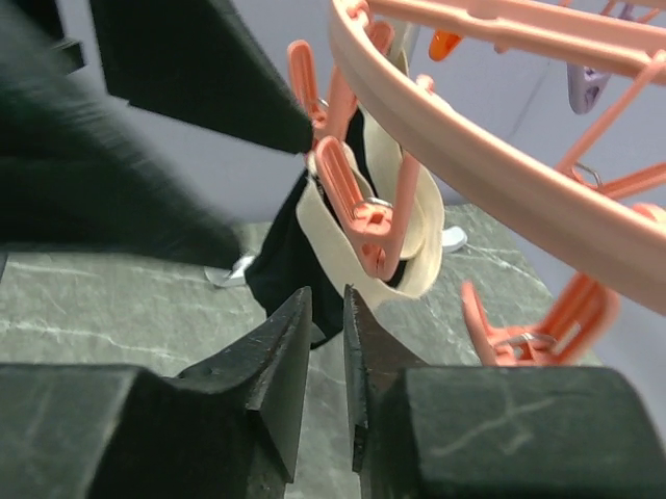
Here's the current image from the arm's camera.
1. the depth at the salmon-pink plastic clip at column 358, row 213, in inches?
5.8
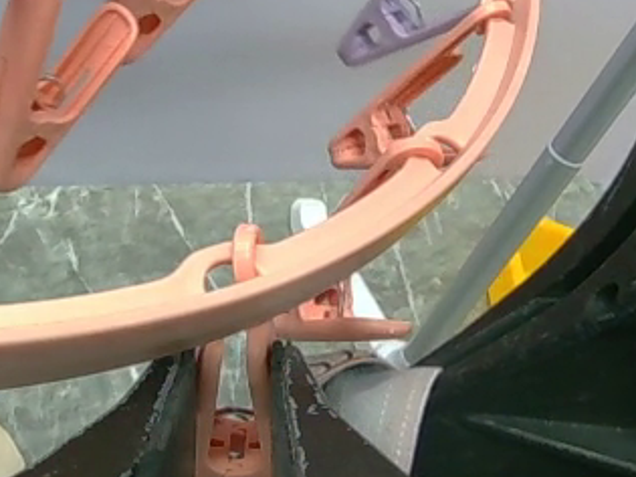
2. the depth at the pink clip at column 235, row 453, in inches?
6.2
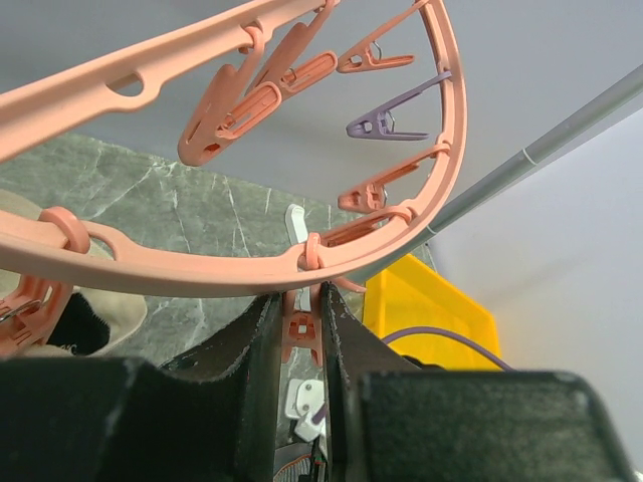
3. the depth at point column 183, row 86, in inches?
20.4
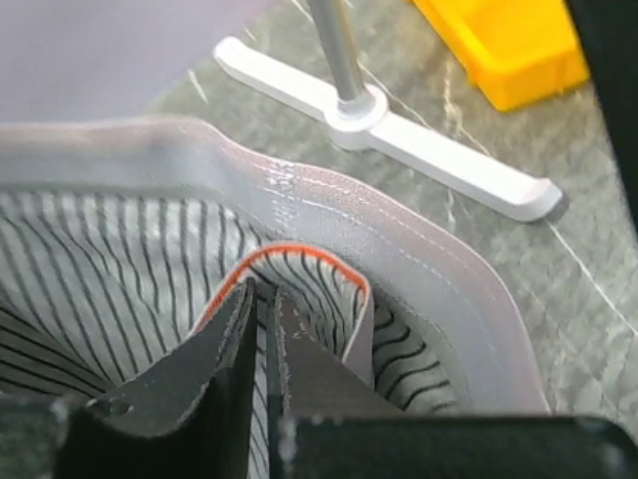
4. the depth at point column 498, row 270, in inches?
17.4
